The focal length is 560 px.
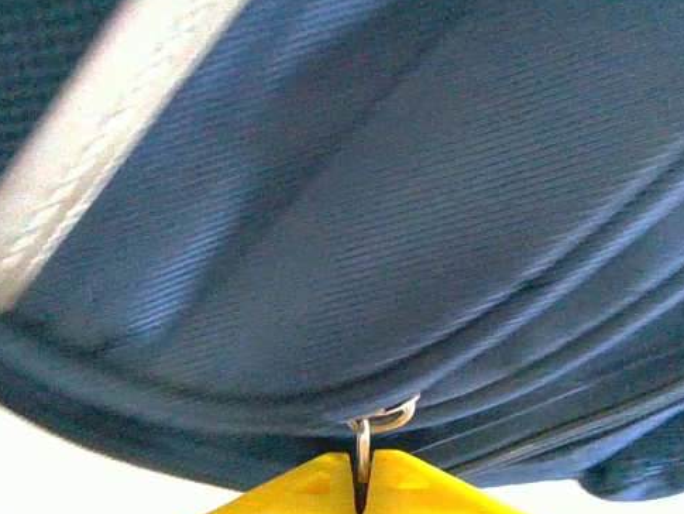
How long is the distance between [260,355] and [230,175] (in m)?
0.029

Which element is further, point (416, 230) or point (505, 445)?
point (505, 445)

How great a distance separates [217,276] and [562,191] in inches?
2.07

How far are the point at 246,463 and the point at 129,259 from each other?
4.5 centimetres

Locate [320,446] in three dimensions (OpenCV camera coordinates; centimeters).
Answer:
(-0.4, 3.5, 10.2)

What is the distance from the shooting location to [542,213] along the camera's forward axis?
79 millimetres

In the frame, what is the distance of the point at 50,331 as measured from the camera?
0.089 meters

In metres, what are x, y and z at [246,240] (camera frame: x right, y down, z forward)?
(-0.015, -0.002, 0.085)

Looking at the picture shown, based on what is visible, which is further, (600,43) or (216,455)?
(216,455)

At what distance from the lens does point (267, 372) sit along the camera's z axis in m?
0.090

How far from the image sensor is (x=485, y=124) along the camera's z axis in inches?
3.00

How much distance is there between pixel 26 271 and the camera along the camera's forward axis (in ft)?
0.277

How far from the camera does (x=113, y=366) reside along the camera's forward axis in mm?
90

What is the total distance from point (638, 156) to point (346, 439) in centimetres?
6.7

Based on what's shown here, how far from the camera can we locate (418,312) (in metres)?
0.086

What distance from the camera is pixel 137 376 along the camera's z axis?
0.091 metres

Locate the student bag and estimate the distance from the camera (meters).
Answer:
(466, 195), 0.079 meters

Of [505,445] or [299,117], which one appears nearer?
[299,117]
